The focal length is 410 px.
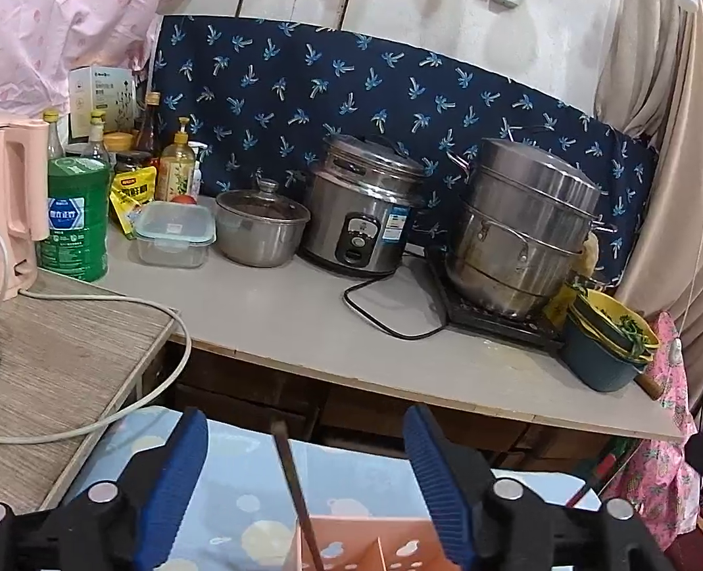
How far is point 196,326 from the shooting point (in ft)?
1.781

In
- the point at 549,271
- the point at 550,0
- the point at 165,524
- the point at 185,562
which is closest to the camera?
the point at 165,524

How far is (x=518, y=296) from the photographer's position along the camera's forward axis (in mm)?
745

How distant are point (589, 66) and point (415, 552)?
52.60 inches

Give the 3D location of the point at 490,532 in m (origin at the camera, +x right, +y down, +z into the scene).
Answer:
(0.029, 0.047, 0.065)

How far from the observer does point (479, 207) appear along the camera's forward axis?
0.736m

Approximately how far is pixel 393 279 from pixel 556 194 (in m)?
0.403

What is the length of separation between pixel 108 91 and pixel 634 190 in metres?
1.407

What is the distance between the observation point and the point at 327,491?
1.308 ft

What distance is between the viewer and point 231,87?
0.924m

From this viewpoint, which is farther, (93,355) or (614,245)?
(614,245)

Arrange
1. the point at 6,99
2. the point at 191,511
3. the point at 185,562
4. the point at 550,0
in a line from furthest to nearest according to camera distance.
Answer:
the point at 550,0 → the point at 6,99 → the point at 191,511 → the point at 185,562

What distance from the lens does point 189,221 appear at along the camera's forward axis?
2.303 ft

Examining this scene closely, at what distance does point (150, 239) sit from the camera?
0.618 meters

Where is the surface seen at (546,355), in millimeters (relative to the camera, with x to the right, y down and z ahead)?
(422, 143, 790)

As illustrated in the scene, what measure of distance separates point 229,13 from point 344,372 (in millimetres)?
1004

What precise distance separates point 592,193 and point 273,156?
2.544 ft

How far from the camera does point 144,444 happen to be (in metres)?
0.376

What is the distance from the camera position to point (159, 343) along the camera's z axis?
17.49 inches

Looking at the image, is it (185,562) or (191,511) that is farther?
(191,511)

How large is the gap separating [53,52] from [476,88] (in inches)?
37.74

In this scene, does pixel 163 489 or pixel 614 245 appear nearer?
pixel 163 489

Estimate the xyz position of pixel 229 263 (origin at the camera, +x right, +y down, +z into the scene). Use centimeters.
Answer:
(-23.0, -4.2, 73.9)
